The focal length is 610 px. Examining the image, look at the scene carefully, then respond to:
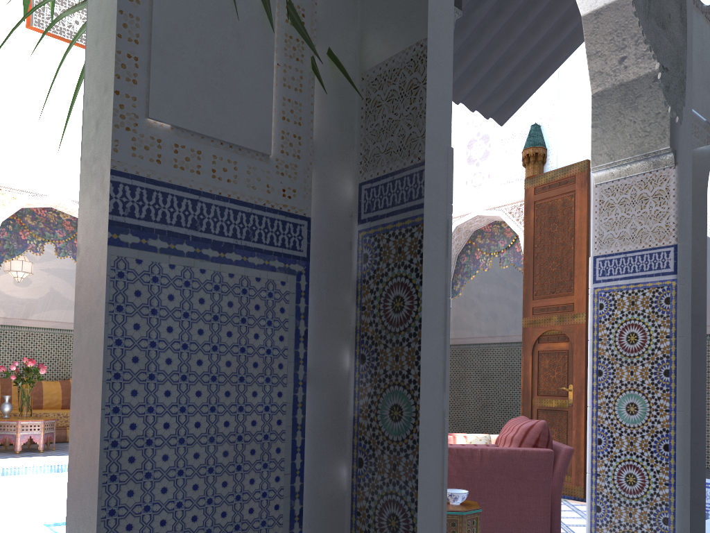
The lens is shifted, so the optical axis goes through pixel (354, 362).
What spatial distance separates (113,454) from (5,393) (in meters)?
6.76

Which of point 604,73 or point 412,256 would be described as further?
point 604,73

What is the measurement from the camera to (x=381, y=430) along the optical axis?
1.31 metres

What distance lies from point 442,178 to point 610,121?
3.98 feet

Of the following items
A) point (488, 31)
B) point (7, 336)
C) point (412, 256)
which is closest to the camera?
point (412, 256)

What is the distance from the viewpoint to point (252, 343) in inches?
47.7

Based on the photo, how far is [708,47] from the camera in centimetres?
280

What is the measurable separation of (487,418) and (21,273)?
5720 mm

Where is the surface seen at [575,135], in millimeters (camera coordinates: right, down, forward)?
(1705, -1750, 4690)

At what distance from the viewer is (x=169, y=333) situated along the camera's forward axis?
1.10 meters

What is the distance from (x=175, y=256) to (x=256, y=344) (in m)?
0.23

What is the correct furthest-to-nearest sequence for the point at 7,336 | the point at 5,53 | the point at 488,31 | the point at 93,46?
the point at 7,336, the point at 5,53, the point at 488,31, the point at 93,46

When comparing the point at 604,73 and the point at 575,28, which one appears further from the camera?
the point at 575,28

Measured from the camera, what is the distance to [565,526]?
374 centimetres

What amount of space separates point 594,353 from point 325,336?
1152mm

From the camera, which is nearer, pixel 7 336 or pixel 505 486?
pixel 505 486

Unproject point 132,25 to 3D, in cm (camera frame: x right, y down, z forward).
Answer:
(-39, -59, 106)

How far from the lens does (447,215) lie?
46.0 inches

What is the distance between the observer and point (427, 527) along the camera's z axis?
3.69 ft

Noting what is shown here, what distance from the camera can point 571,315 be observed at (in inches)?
178

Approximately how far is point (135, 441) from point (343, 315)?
541 millimetres

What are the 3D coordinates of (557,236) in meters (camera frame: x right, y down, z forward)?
(1.56, -0.97, 4.66)

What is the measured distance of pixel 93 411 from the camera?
2.96 ft
